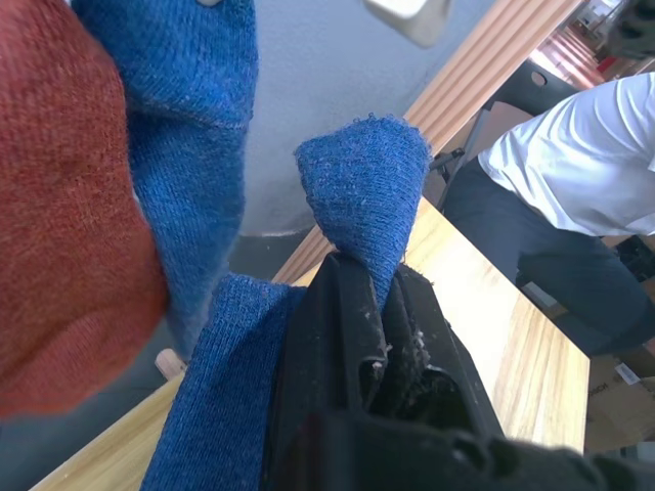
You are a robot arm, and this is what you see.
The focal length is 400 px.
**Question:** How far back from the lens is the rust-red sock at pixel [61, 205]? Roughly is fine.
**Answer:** approximately 0.08 metres

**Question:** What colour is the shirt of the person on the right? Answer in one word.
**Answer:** White

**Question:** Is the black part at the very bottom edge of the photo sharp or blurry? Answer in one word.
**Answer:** Blurry

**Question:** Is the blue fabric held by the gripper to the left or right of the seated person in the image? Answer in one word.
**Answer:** Left

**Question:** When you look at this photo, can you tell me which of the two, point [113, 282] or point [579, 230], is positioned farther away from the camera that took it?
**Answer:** point [579, 230]

